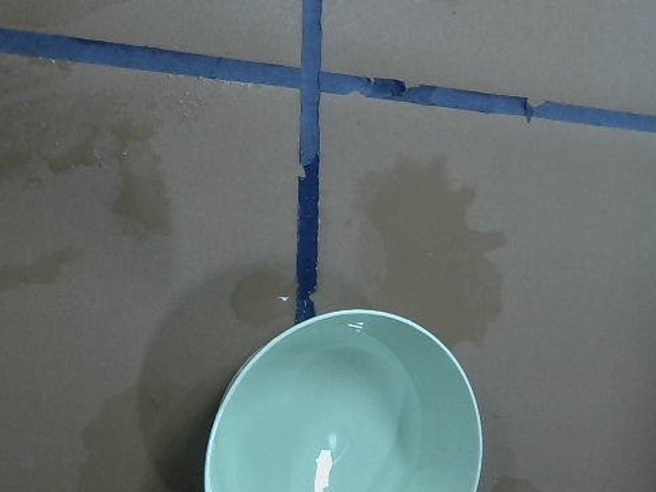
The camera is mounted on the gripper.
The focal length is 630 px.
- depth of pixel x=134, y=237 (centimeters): 26.6
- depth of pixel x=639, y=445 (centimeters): 36.1
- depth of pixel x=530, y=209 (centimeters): 33.7
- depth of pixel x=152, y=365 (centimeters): 26.8
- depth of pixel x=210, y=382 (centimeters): 27.6
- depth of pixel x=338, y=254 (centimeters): 29.8
